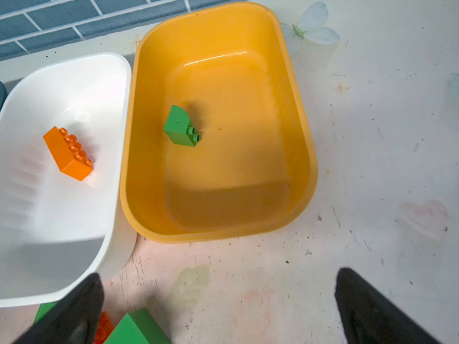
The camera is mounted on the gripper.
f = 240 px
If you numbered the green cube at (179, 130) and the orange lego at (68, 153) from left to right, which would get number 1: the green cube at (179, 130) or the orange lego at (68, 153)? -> the orange lego
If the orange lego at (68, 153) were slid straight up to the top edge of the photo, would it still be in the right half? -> no
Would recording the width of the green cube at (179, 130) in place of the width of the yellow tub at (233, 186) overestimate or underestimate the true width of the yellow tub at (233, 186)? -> underestimate
